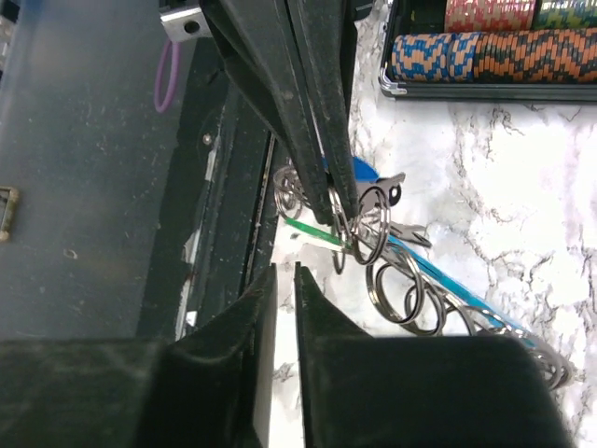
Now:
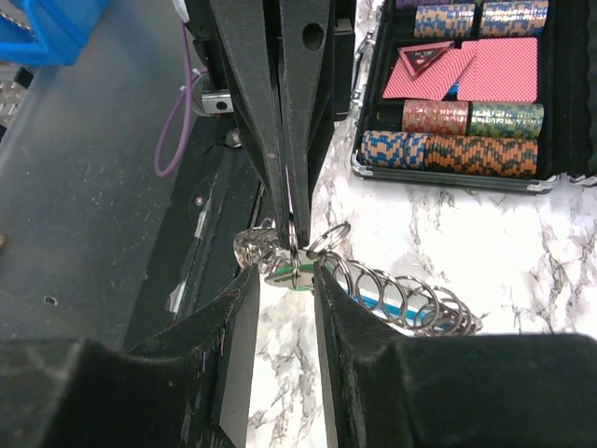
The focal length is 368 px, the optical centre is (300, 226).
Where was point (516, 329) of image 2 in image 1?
[584, 276]
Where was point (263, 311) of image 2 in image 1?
[284, 259]
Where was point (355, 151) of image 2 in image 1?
[385, 64]
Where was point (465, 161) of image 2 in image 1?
[530, 65]
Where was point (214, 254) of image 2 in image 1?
[227, 198]
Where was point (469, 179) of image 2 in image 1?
[533, 90]
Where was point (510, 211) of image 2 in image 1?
[586, 129]
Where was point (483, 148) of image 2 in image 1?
[556, 46]
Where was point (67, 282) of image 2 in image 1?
[83, 234]
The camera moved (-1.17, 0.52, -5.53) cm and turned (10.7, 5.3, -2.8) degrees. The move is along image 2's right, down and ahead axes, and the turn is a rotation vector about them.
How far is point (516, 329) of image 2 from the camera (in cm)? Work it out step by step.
In image 1: (584, 276)
Lens distortion: small
With the camera's turn undone = (584, 276) rotated by (-10.7, -5.3, 2.8) degrees = (540, 356)
Shift in y = 356 − 329 = 27 px
Pixels from centre = 356 − 226 = 130 px
Depth = (focal length × move down − pixels from centre × move ahead) / shift = (368 × 0.52 − 130 × (-5.53)) / 27 = (191.36 − (-718.9)) / 27 = 910.26 / 27 = 33.7 cm
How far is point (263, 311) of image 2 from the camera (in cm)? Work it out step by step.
In image 1: (284, 259)
Lens distortion: small
With the camera's turn undone = (284, 259) rotated by (-10.7, -5.3, 2.8) degrees = (245, 329)
Shift in x = 245 − 263 = -18 px
Pixels from centre = 245 − 300 = -55 px
Depth = (focal length × move right − pixels from centre × move ahead) / shift = (368 × (-1.17) − (-55) × (-5.53)) / (-18) = (-430.56 − 304.15) / (-18) = -734.71 / (-18) = 40.8 cm
